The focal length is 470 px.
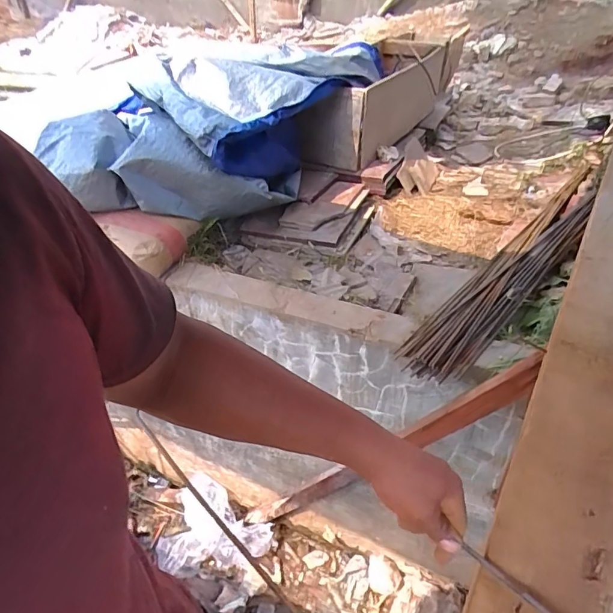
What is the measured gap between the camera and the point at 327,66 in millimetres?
1754

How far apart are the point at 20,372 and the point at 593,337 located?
0.687 m

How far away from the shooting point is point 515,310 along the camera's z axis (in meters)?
1.325

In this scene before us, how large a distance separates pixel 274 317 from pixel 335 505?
29.77 inches

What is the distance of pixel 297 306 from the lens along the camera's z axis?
1.372m

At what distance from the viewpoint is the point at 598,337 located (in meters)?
0.645

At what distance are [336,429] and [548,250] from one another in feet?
4.415

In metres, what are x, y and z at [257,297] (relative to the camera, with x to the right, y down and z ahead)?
(-0.148, -0.026, 1.410)

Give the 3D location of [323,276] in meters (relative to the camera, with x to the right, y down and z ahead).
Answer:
(0.056, -0.097, 1.526)

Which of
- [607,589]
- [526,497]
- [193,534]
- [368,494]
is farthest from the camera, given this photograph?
[193,534]

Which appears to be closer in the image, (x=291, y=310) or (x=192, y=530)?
(x=291, y=310)

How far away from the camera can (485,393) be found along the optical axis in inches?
42.34

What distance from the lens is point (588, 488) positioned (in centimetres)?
48.7

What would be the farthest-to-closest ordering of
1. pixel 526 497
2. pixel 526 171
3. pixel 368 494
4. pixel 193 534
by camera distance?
pixel 526 171
pixel 193 534
pixel 368 494
pixel 526 497

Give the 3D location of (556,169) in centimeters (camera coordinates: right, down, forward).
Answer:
(109.6, -60.0, 205.0)

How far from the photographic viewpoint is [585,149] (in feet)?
6.707

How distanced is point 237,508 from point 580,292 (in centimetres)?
156.7

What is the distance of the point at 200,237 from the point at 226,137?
0.345 metres

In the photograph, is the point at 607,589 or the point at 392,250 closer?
the point at 607,589

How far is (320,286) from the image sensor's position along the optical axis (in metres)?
1.491

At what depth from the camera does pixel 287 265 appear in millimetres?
1638

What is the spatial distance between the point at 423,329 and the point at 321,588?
1073 mm
